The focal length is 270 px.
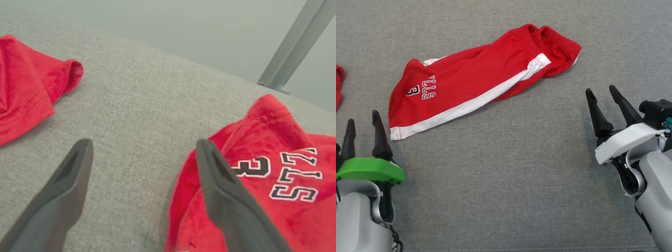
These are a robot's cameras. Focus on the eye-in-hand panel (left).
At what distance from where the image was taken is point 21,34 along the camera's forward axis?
0.270 m

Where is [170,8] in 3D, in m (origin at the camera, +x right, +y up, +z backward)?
(0.005, 0.265, -0.604)

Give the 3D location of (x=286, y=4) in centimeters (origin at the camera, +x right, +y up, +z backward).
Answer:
(24.3, 25.2, -57.6)

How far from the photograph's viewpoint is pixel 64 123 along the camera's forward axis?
18.3cm

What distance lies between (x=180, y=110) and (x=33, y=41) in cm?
17.2

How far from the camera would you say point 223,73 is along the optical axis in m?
0.348

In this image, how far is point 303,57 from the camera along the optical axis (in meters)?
0.643

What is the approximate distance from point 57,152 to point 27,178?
0.085 ft

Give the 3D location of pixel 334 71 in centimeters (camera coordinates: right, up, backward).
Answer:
(38.4, 12.7, -65.6)

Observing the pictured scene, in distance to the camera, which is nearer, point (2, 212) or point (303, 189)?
point (2, 212)

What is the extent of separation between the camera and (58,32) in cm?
29.8

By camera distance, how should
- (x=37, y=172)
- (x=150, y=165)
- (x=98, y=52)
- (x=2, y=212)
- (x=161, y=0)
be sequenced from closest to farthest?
(x=2, y=212)
(x=37, y=172)
(x=150, y=165)
(x=98, y=52)
(x=161, y=0)

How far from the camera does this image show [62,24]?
1.063 feet

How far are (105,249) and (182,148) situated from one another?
96 millimetres

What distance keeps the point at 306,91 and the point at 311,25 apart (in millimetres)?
165

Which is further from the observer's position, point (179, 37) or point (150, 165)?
point (179, 37)

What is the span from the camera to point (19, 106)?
16.4 centimetres

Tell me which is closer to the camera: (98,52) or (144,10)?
(98,52)

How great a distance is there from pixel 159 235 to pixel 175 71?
0.654 feet

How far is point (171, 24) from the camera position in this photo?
0.624m

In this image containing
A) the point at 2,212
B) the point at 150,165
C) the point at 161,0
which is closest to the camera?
the point at 2,212

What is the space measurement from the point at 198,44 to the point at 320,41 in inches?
10.46

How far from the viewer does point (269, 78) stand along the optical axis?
0.681 meters
